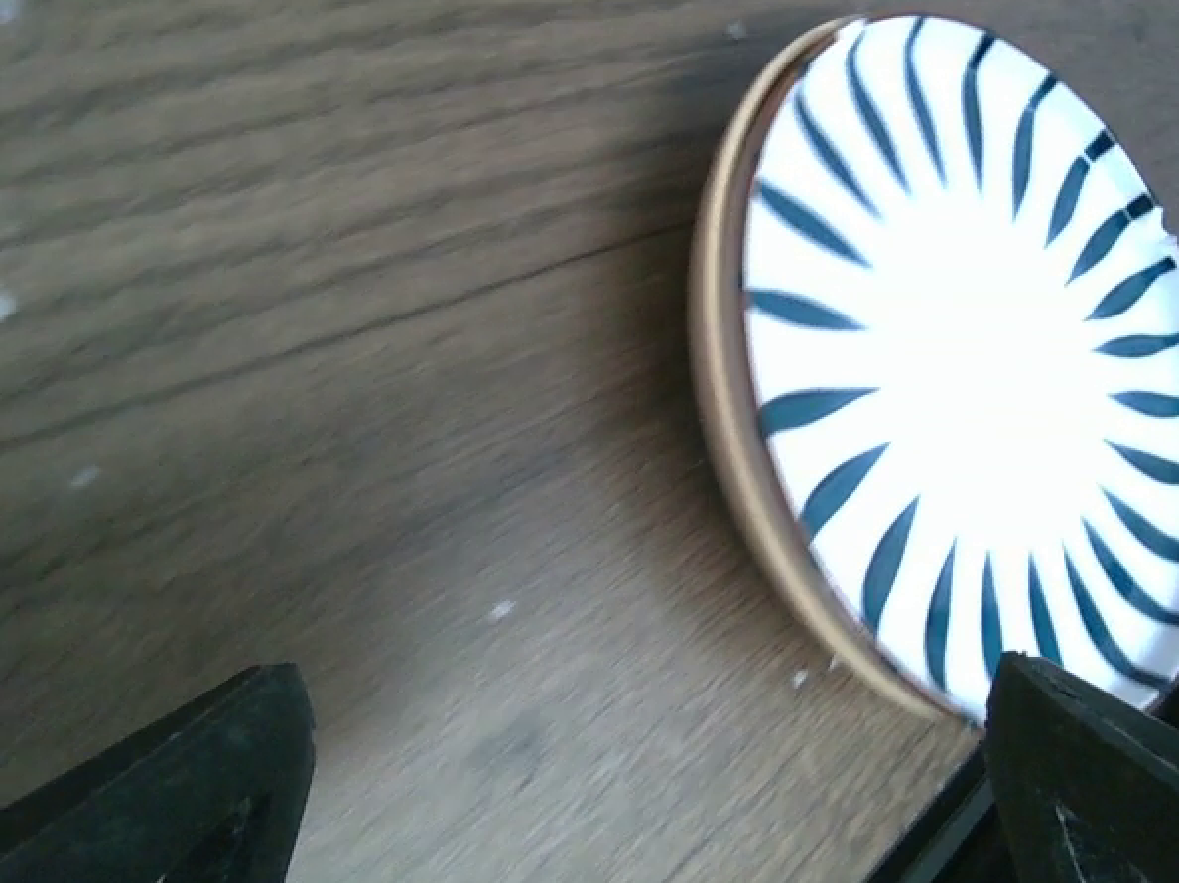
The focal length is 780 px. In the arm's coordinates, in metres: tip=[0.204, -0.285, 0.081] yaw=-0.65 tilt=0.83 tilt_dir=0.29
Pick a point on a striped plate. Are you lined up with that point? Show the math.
Striped plate: pixel (959, 387)
Going straight down, the gripper lands at: (452, 663)
Offset right in the picture ≈ 0.133 m
Offset up in the picture ≈ 0.067 m
Picture right, in the arm's axes = (cos(yaw), sin(yaw)) = (cos(-0.65), sin(-0.65)) = (0.796, -0.605)
Picture up, in the arm's axes = (-sin(yaw), cos(yaw)) = (0.605, 0.796)
Move = offset right × picture right + offset up × picture up = 0.133 × (0.796, -0.605) + 0.067 × (0.605, 0.796) = (0.146, -0.027) m
Goal = tip + move = (0.204, -0.285) + (0.146, -0.027) = (0.350, -0.312) m
Distance to move = √(0.146² + (-0.027)²) = 0.148 m
Lined up (within 0.02 m)? 0.148 ≥ 0.02, so no
